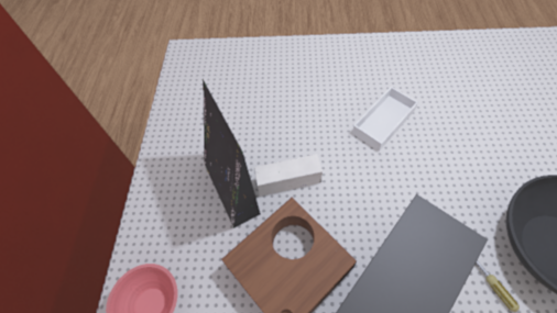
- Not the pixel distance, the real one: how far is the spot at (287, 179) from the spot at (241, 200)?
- ~7.8 centimeters
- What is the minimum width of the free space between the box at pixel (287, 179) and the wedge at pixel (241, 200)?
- ~1.0 centimeters
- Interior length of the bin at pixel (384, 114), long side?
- ~9.7 centimeters
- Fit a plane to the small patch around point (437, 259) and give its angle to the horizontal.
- ~0°
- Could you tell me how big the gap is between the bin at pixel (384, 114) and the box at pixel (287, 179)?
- ~8.0 centimeters
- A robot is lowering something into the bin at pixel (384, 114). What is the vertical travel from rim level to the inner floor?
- ~2.1 centimeters
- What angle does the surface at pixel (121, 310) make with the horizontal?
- ~52°
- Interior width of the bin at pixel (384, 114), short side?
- ~4.6 centimeters
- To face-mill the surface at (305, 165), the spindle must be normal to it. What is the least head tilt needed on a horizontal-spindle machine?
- ~90°
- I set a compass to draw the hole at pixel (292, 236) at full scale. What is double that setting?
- ~5.3 centimeters
